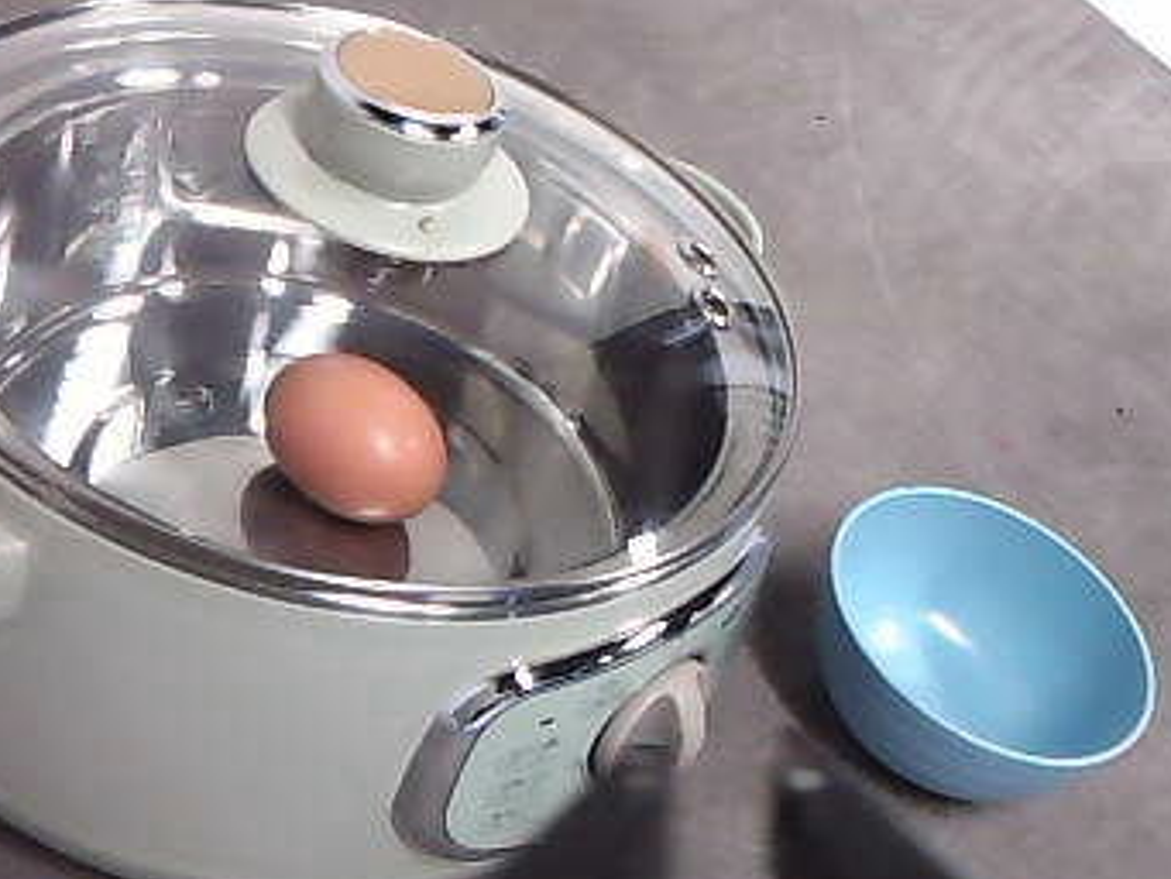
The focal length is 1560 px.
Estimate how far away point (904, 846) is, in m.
0.11
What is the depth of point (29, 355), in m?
0.43
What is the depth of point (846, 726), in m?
0.52
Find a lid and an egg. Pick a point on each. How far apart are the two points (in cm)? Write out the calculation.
Lid: pixel (128, 204), depth: about 44.8 cm
Egg: pixel (348, 430), depth: about 43.7 cm
Offset in the image plane: about 9.2 cm
Depth offset = 44.8 - 43.7 = 1.1 cm
Straight-line distance = sqrt(offset in the image plane^2 + depth offset^2) = sqrt(9.2^2 + 1.1^2) = 9.3 cm
